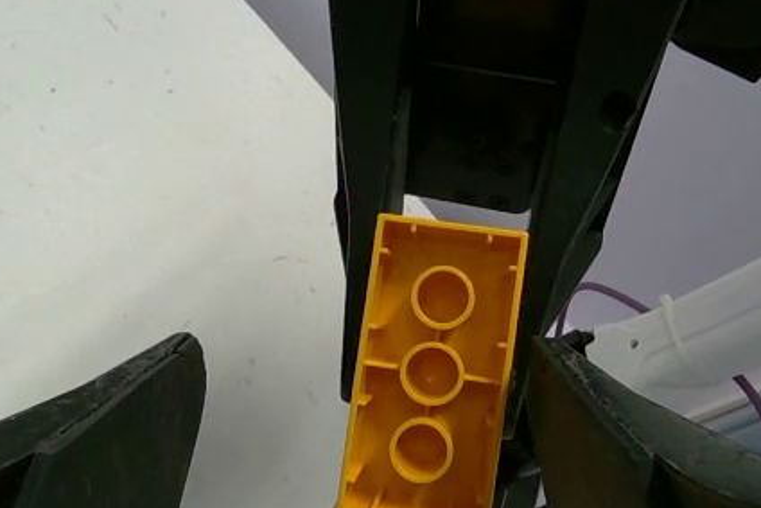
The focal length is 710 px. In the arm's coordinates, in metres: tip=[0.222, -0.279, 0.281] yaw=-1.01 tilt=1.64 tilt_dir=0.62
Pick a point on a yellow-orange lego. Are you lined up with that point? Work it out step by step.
Yellow-orange lego: pixel (444, 293)
Going straight down, the gripper lands at: (363, 351)
Gap right in the picture ≈ 0.007 m
Gap up in the picture ≈ 0.009 m
Picture right, in the arm's axes = (cos(yaw), sin(yaw)) = (cos(-1.01), sin(-1.01)) = (0.532, -0.847)
Picture up, in the arm's axes = (-sin(yaw), cos(yaw)) = (0.847, 0.532)
Move = gap right · picture right + gap up · picture up = 0.007 · (0.532, -0.847) + 0.009 · (0.847, 0.532) = (0.011, -0.001) m
New position = tip + move = (0.222, -0.279) + (0.011, -0.001) = (0.233, -0.280) m
Length of the move = √(0.011² + (-0.001)²) = 0.011 m
Lined up (within 0.02 m)? 0.011 < 0.02, so yes
